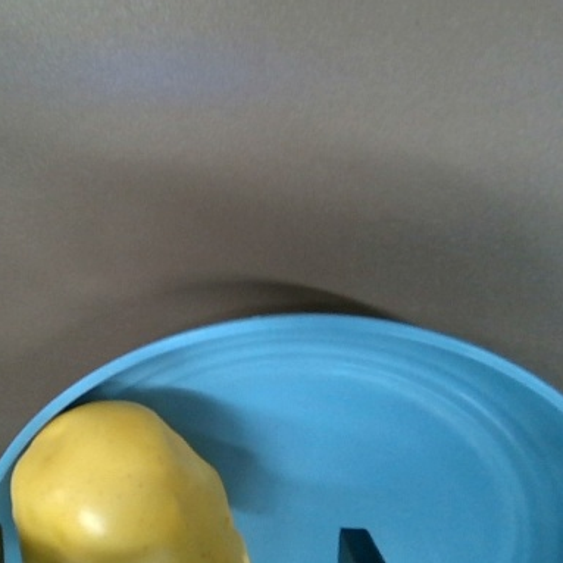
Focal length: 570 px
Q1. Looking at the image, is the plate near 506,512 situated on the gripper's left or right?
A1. Right for the plate near 506,512.

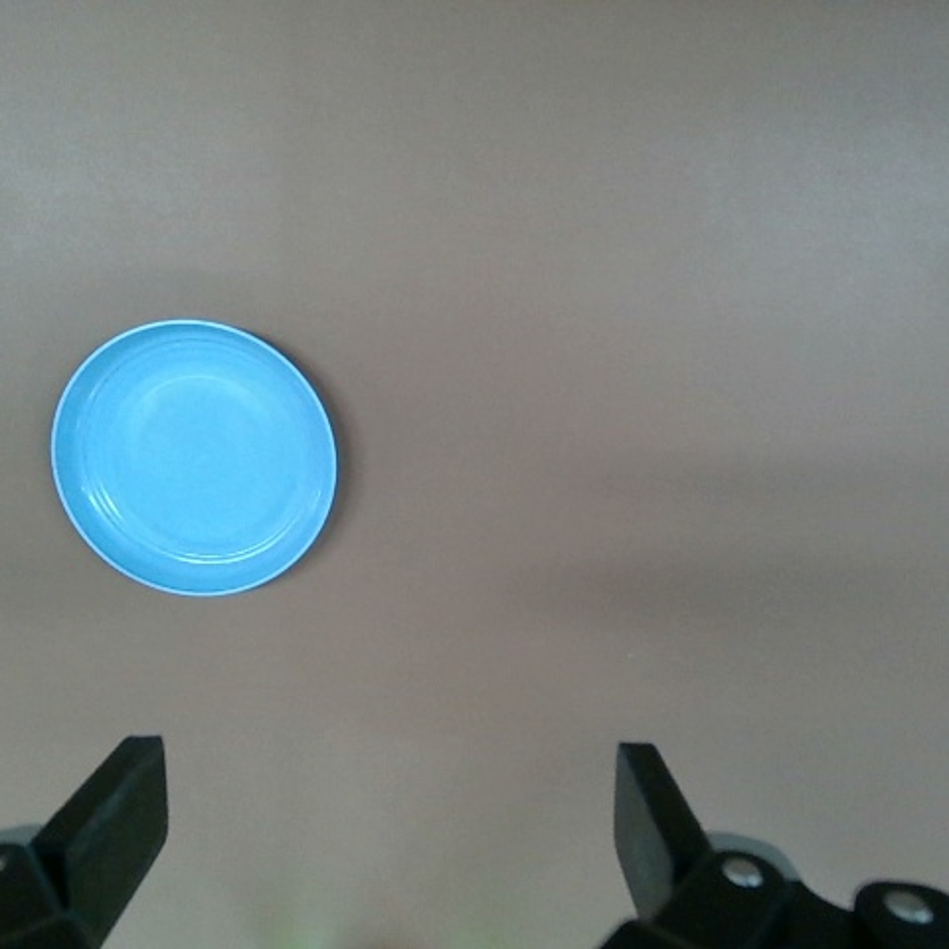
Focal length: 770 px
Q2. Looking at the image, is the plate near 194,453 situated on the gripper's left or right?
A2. Left for the plate near 194,453.

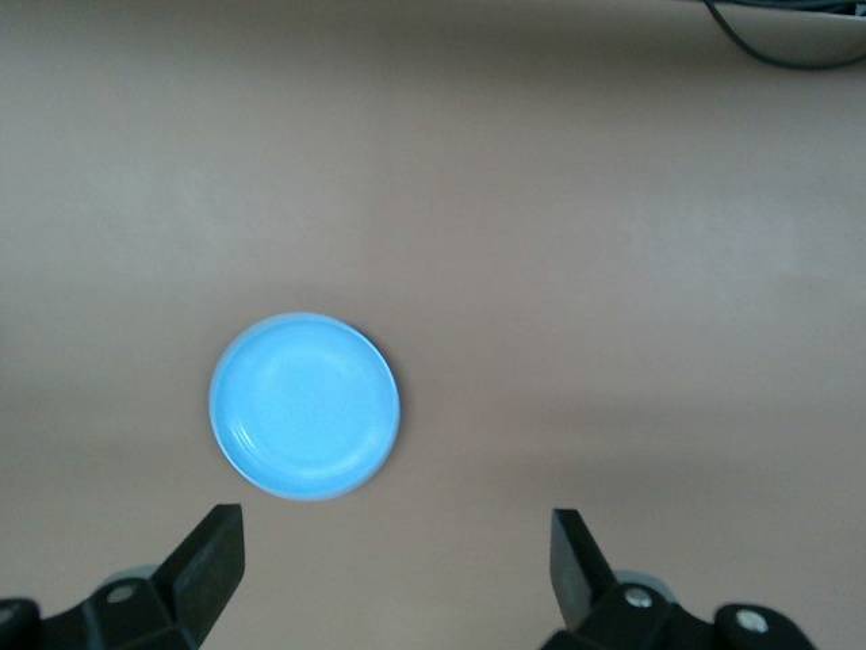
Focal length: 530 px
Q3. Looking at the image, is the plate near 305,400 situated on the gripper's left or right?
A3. Left for the plate near 305,400.

